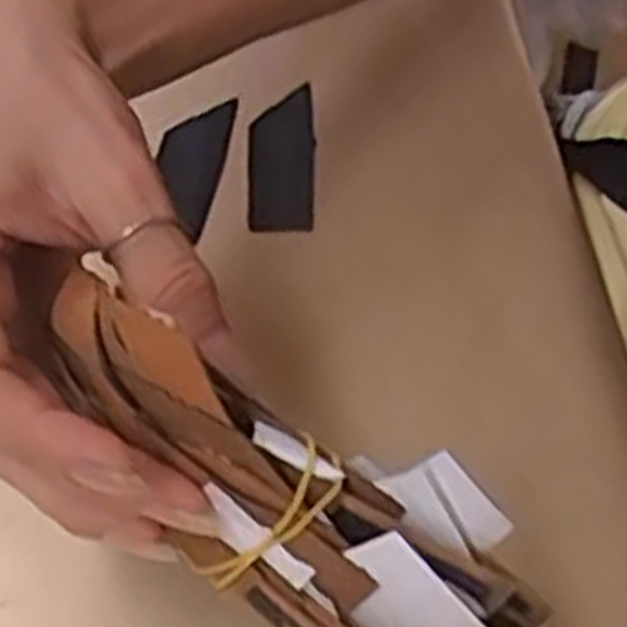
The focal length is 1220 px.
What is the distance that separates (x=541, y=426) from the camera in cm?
39.3

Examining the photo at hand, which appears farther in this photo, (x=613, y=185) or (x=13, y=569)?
(x=613, y=185)

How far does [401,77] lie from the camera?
1.542 ft

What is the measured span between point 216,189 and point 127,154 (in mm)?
137

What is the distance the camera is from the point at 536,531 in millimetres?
372

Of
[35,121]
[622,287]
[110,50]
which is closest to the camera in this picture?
[35,121]

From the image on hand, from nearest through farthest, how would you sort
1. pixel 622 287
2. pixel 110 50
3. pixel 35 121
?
pixel 35 121 < pixel 110 50 < pixel 622 287

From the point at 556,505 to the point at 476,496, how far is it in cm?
10.1

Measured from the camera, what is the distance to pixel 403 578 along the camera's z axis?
0.268 metres

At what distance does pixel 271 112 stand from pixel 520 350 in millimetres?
127

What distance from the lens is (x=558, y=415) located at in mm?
395

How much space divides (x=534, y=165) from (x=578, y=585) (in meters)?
0.155

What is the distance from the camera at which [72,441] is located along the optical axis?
0.806ft

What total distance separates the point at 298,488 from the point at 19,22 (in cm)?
13.9

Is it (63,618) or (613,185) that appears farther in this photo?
(613,185)

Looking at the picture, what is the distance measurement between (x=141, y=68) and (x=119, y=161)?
2.76 inches

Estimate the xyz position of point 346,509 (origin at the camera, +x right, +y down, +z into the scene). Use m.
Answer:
(0.008, 0.045, 0.276)

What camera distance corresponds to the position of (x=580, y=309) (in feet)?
1.366

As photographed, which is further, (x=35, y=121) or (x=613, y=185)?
(x=613, y=185)

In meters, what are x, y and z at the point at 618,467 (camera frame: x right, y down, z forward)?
(0.097, 0.049, 0.388)

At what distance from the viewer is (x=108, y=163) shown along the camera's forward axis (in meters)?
0.291

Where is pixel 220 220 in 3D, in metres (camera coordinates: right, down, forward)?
(-0.032, -0.032, 0.424)

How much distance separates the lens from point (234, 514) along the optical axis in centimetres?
27.2
